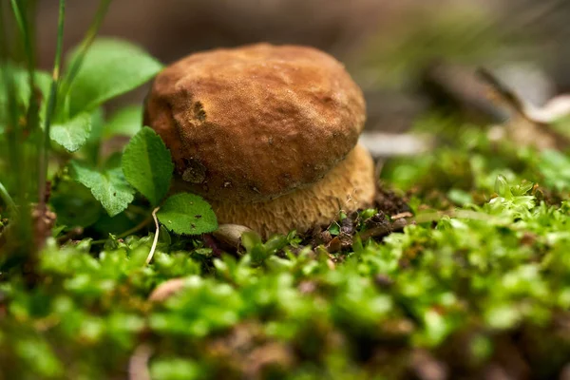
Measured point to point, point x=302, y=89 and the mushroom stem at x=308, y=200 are 1 inch apart.
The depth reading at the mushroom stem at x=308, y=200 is 8 inches.
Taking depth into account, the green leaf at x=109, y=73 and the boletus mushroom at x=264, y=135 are 2 inches apart.
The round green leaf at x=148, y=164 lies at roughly 8 inches from the camera.
